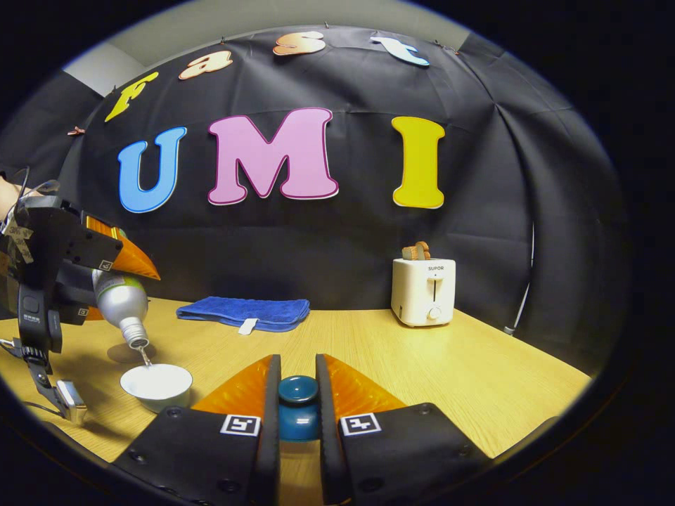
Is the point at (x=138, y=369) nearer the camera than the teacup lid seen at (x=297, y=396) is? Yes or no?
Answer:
No
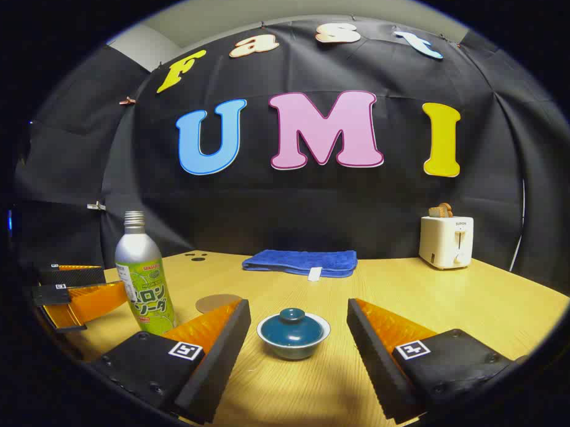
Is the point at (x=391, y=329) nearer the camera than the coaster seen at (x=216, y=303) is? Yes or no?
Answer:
Yes
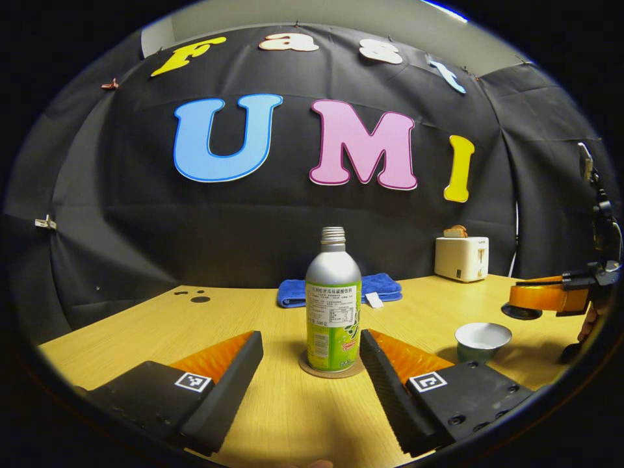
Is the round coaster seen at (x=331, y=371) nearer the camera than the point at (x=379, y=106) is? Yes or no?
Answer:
Yes
